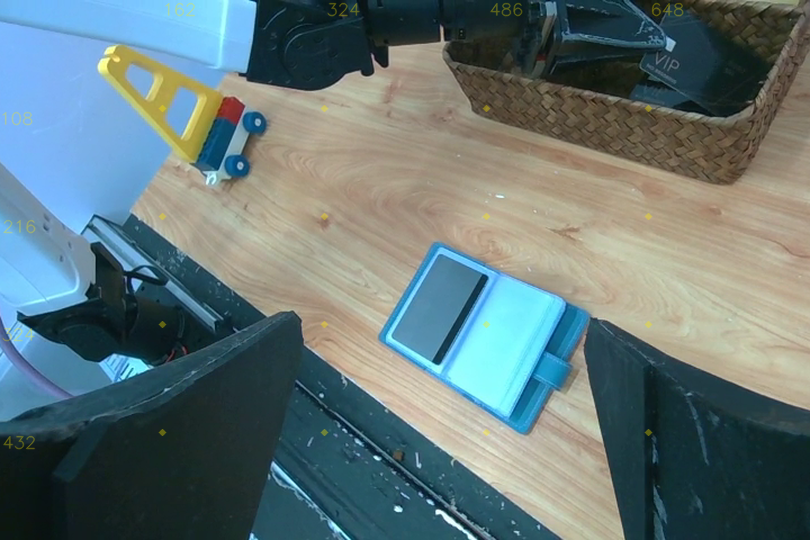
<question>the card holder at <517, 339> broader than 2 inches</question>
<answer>Yes</answer>
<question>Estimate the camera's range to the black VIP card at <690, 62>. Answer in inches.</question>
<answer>14.2</answer>
